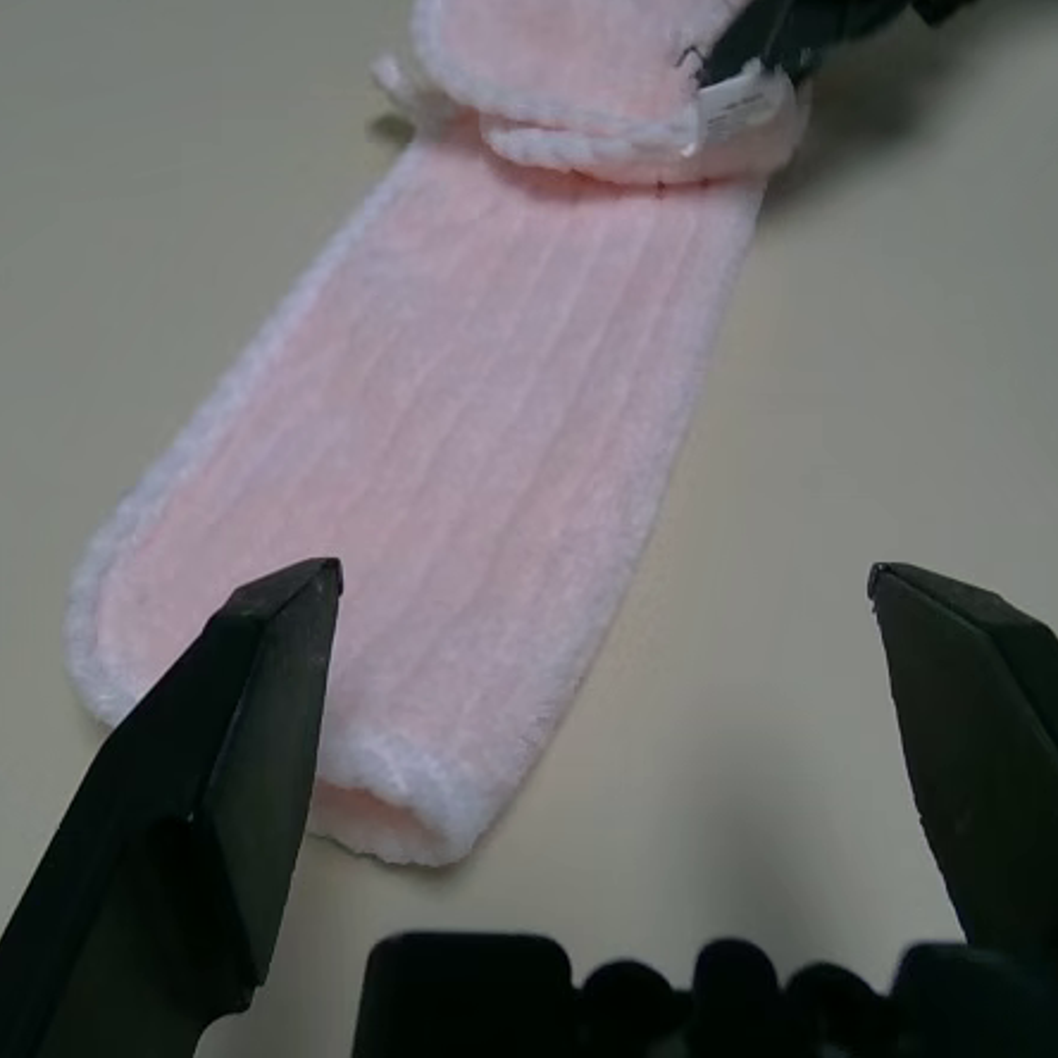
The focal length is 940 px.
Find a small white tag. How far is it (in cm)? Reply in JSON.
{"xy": [742, 103], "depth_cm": 26.9}
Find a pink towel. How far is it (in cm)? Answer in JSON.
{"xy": [456, 413], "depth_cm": 23.3}
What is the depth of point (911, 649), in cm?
11.0
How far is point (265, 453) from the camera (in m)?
0.229
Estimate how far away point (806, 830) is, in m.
0.168
